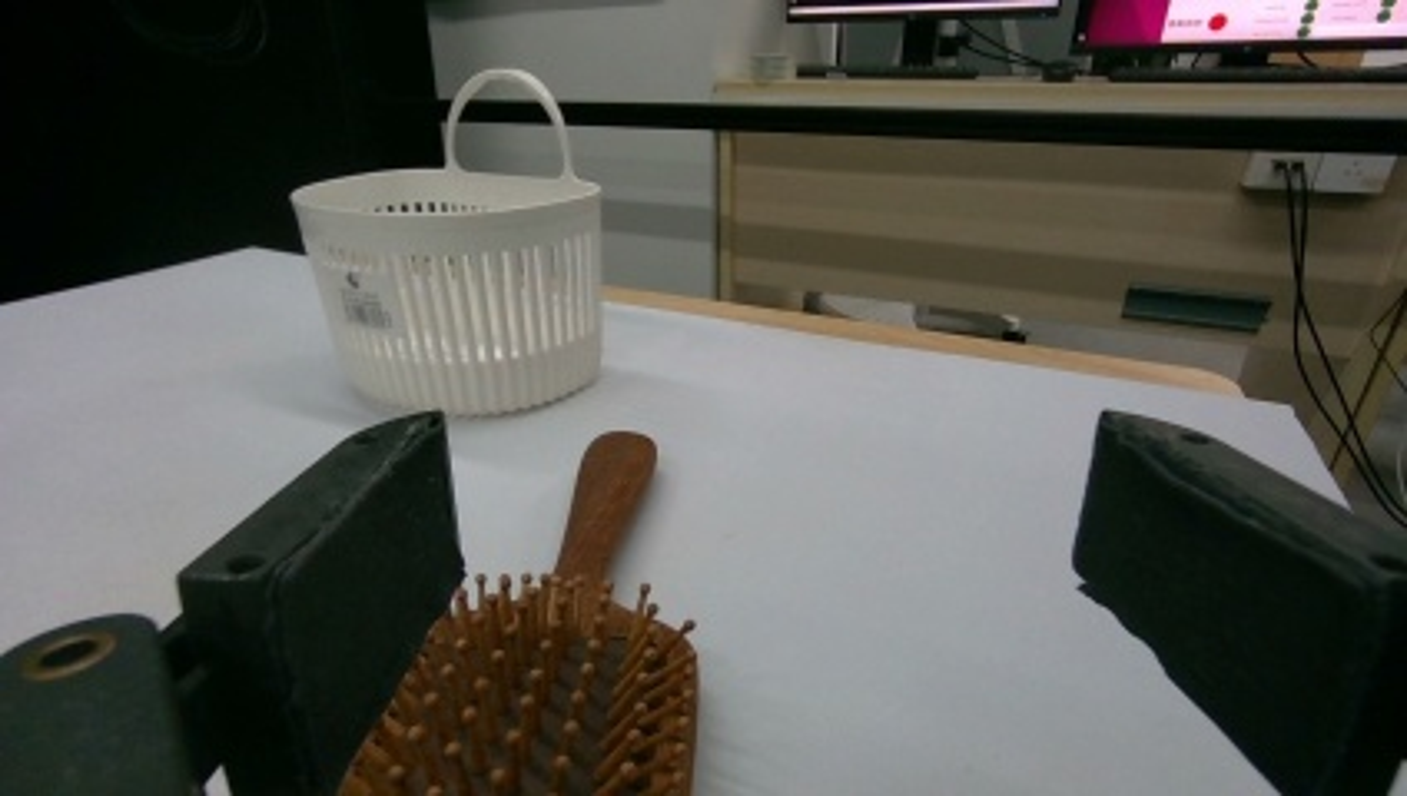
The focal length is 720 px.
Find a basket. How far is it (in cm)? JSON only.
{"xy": [452, 253], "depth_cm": 31.2}
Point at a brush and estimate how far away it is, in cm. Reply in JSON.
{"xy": [582, 688], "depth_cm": 16.2}
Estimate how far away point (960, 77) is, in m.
1.471
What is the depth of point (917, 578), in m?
0.244
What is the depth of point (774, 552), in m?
0.257
